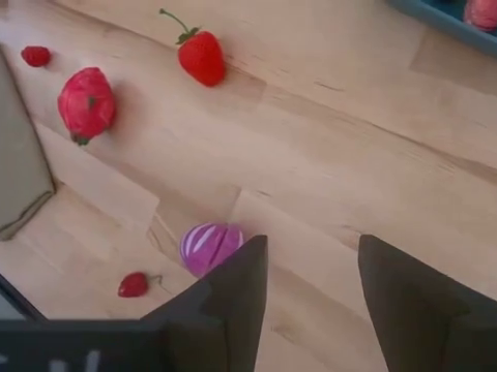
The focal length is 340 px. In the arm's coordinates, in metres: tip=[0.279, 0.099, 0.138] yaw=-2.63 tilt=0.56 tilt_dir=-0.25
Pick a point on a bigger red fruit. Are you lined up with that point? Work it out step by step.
Bigger red fruit: pixel (87, 103)
Going straight down, the gripper lands at: (386, 216)
Gap right in the picture: about -0.266 m
Gap up in the picture: about 0.101 m
Picture right, in the arm's axes = (cos(yaw), sin(yaw)) = (cos(-2.63), sin(-2.63)) = (-0.872, -0.490)
Picture up, in the arm's axes = (-sin(yaw), cos(yaw)) = (0.490, -0.872)
Move = gap right * picture right + gap up * picture up = -0.266 * (-0.872, -0.490) + 0.101 * (0.490, -0.872) = (0.281, 0.042) m
New position = tip + move = (0.279, 0.099) + (0.281, 0.042) = (0.560, 0.141) m
Length of the move = sqrt(0.281^2 + 0.042^2) = 0.284 m
Lined up (within 0.02 m)? 0.284 >= 0.02, so no
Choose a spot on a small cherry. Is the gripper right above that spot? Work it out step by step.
Small cherry: pixel (135, 284)
Going straight down, the gripper lands at: (386, 216)
Gap right in the picture: about -0.225 m
Gap up in the picture: about -0.070 m
Picture right, in the arm's axes = (cos(yaw), sin(yaw)) = (cos(-2.63), sin(-2.63)) = (-0.872, -0.490)
Picture up, in the arm's axes = (-sin(yaw), cos(yaw)) = (0.490, -0.872)
Move = gap right * picture right + gap up * picture up = -0.225 * (-0.872, -0.490) + (-0.070) * (0.490, -0.872) = (0.162, 0.171) m
New position = tip + move = (0.279, 0.099) + (0.162, 0.171) = (0.441, 0.270) m
Length of the move = sqrt(0.162^2 + 0.171^2) = 0.236 m
Lined up (within 0.02 m)? 0.236 >= 0.02, so no
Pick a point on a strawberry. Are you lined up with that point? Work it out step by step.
Strawberry: pixel (203, 56)
Going straight down, the gripper lands at: (386, 216)
Gap right in the picture: about -0.143 m
Gap up in the picture: about 0.132 m
Picture right, in the arm's axes = (cos(yaw), sin(yaw)) = (cos(-2.63), sin(-2.63)) = (-0.872, -0.490)
Picture up, in the arm's axes = (-sin(yaw), cos(yaw)) = (0.490, -0.872)
Move = gap right * picture right + gap up * picture up = -0.143 * (-0.872, -0.490) + 0.132 * (0.490, -0.872) = (0.189, -0.045) m
New position = tip + move = (0.279, 0.099) + (0.189, -0.045) = (0.468, 0.054) m
Length of the move = sqrt(0.189^2 + (-0.045)^2) = 0.194 m
Lined up (within 0.02 m)? 0.194 >= 0.02, so no
